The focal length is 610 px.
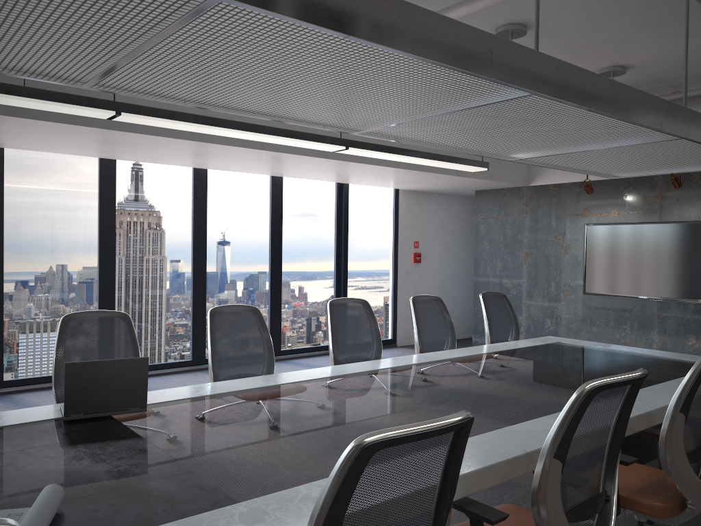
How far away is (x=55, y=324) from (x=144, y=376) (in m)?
4.43

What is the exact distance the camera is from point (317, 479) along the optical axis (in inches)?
84.0

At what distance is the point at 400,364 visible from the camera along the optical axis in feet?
14.1

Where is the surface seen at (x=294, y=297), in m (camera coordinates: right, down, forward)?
(-0.81, 0.50, 8.71)

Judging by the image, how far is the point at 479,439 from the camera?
260 centimetres

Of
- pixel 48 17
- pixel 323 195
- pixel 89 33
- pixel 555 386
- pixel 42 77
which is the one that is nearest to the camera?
pixel 48 17

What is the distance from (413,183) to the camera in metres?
8.79

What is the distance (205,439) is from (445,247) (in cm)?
839

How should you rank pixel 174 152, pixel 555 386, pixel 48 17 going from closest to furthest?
pixel 48 17 → pixel 555 386 → pixel 174 152

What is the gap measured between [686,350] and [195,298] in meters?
6.03

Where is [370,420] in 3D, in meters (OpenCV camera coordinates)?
(0.09, 0.75, 2.88)

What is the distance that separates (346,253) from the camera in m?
9.20

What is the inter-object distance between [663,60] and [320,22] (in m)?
4.80

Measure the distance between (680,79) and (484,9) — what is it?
2.92 meters

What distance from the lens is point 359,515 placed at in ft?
4.90

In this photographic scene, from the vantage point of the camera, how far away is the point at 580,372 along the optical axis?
4129mm

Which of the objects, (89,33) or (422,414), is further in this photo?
(422,414)

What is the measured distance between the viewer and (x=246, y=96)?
3.04 m

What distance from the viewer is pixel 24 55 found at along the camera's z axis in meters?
2.44

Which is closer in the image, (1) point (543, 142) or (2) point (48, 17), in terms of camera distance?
(2) point (48, 17)

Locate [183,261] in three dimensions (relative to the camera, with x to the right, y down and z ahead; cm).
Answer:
(-210, -1, 764)

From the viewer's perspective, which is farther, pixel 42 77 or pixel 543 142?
pixel 543 142

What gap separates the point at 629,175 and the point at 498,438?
407 cm
